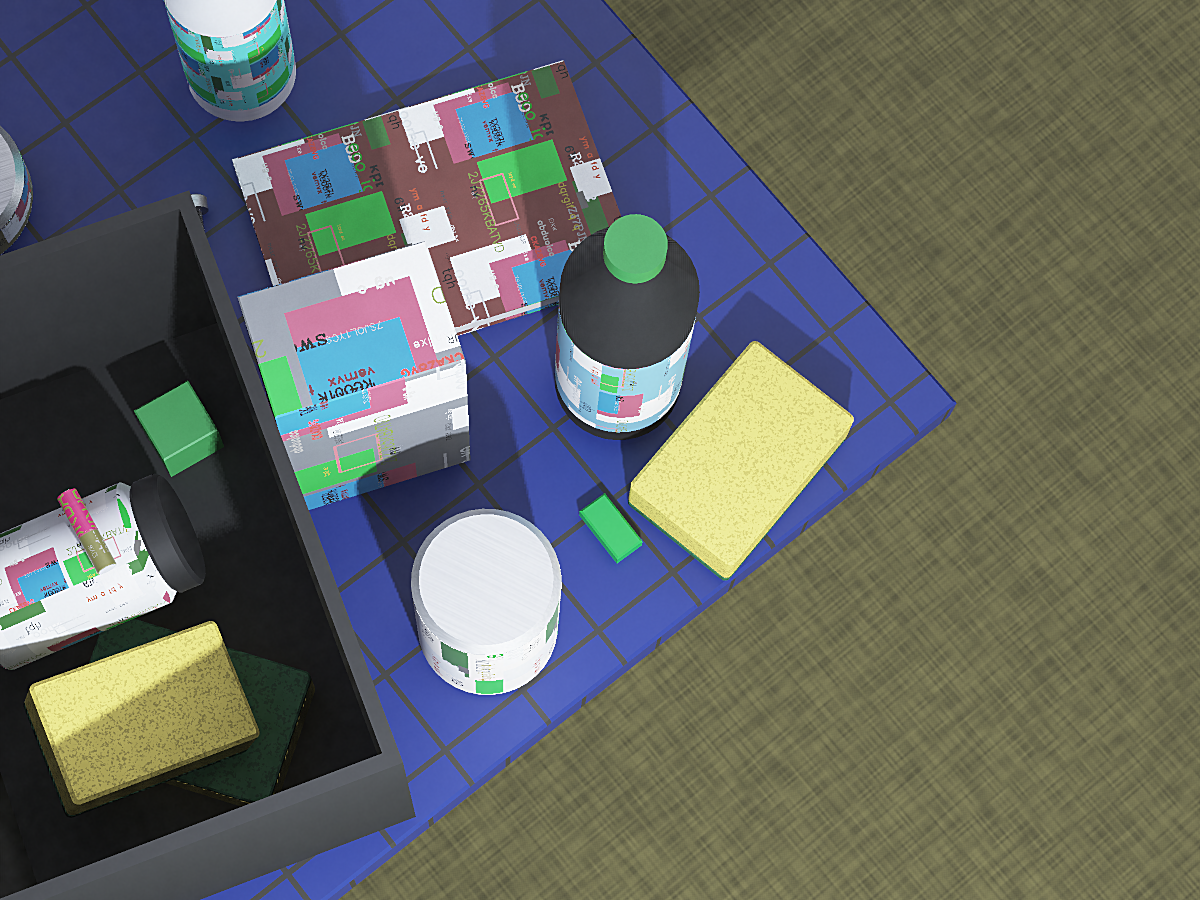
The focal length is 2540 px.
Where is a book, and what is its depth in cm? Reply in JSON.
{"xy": [446, 188], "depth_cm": 140.8}
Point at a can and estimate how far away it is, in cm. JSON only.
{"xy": [486, 600], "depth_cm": 124.5}
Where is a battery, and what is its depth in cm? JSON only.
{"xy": [86, 531], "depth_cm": 125.0}
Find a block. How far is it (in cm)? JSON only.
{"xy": [179, 428], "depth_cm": 134.2}
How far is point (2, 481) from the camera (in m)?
1.364
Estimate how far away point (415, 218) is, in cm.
140.2
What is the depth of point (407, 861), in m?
2.136
